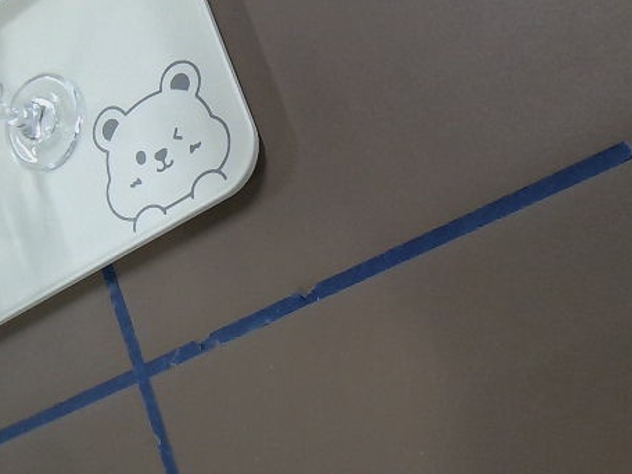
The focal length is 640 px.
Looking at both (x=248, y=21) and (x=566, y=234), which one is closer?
(x=566, y=234)

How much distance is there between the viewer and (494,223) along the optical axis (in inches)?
13.37

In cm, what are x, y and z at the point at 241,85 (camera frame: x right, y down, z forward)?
(-4.7, -9.6, 41.4)

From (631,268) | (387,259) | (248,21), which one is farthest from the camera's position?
(248,21)

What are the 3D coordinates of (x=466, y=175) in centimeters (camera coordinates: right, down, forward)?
(8.2, -3.4, 34.8)

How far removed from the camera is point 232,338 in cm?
40.2

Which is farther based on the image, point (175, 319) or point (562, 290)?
point (175, 319)

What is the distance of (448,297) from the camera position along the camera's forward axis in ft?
1.14

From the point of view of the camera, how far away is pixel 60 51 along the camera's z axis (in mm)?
478

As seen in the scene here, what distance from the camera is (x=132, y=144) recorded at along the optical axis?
17.45 inches

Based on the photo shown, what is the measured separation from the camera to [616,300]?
12.26 inches

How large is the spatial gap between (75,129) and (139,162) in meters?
0.06

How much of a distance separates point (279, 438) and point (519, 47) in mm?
262

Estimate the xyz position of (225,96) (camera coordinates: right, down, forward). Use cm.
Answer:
(-5.7, -8.9, 41.5)

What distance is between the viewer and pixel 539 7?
0.34m

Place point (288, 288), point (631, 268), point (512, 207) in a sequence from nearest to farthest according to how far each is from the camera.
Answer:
point (631, 268)
point (512, 207)
point (288, 288)

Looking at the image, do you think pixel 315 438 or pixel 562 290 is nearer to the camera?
pixel 562 290

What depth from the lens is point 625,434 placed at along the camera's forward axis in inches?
11.98

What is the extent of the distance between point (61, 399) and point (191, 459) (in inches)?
4.47

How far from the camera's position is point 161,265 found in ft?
1.41

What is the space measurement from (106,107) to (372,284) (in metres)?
0.23

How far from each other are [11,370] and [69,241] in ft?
0.35

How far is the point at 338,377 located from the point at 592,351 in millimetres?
140
